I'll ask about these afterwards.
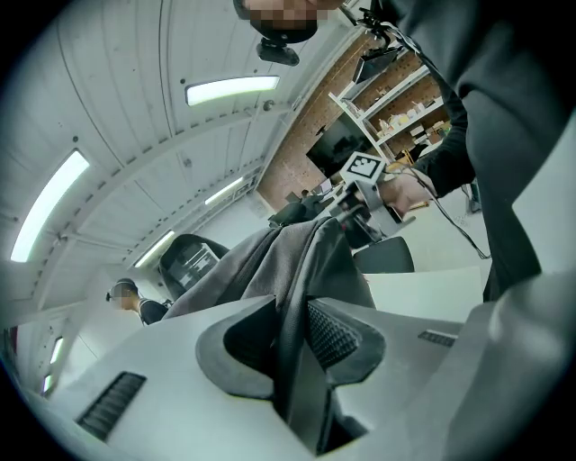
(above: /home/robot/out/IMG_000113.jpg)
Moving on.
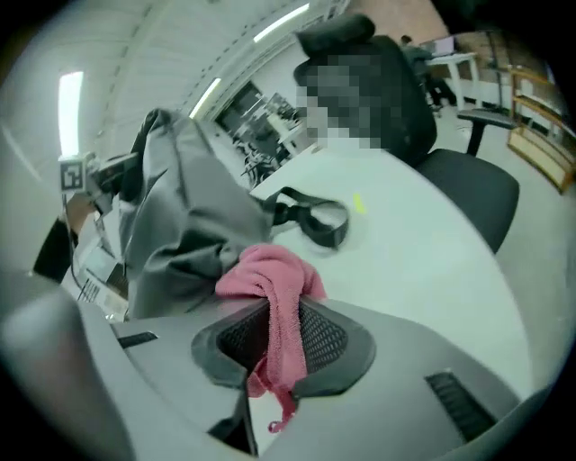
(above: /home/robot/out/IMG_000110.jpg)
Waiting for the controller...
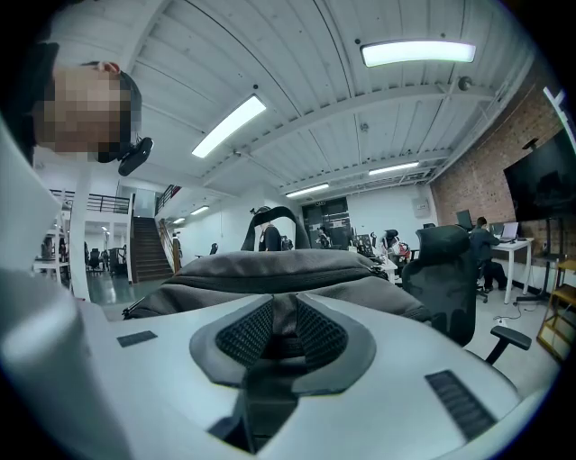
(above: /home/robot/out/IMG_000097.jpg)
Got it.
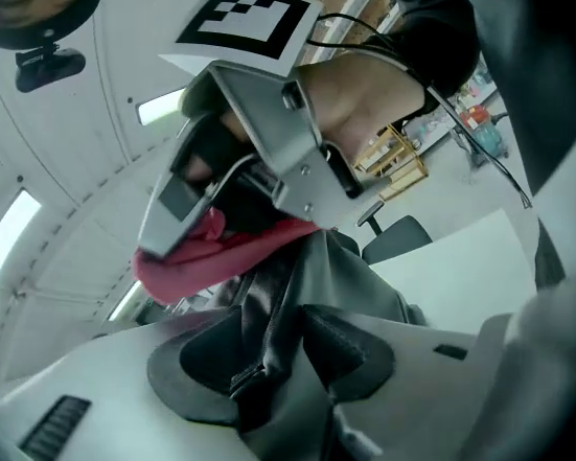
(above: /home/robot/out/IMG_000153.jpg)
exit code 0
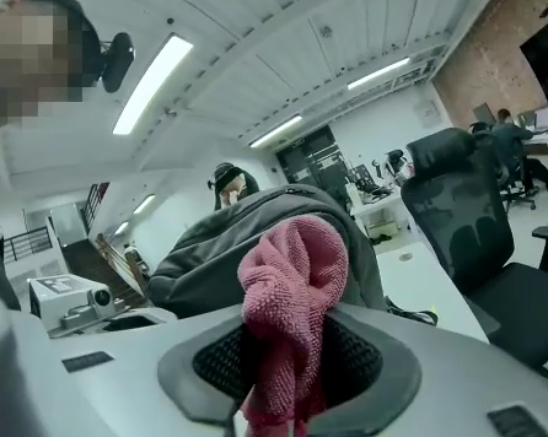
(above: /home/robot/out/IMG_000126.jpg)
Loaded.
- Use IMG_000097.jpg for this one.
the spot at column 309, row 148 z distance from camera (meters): 2.42
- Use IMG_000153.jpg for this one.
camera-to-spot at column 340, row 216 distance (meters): 0.13
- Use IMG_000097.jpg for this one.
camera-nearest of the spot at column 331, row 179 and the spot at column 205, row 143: spot at column 205, row 143
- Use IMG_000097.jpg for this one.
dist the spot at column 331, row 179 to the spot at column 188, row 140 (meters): 3.31
